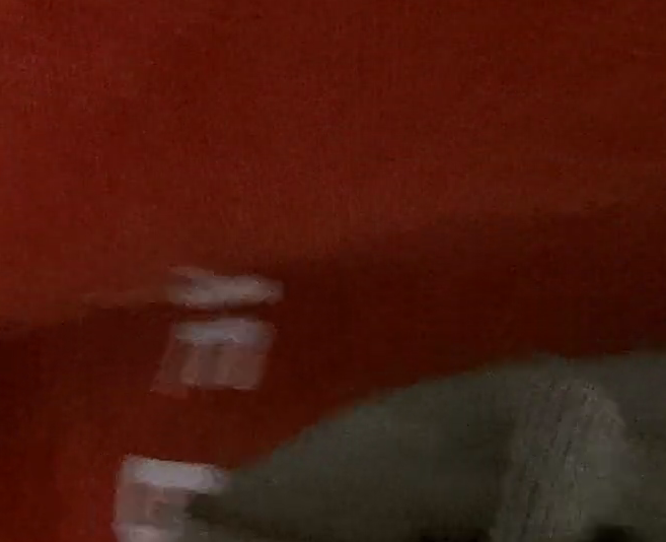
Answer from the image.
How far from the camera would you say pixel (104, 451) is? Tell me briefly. Pixel (104, 451) lies at roughly 0.172 m from the camera.
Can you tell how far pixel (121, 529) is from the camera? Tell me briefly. The camera is separated from pixel (121, 529) by 0.156 m.
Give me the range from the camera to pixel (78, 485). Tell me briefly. The camera is separated from pixel (78, 485) by 0.170 m.
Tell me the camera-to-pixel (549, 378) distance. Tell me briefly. The camera is separated from pixel (549, 378) by 0.124 m.
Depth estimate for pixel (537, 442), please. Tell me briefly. Relative to the camera, pixel (537, 442) sits at a depth of 0.116 m.
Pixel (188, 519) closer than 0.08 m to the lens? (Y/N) N
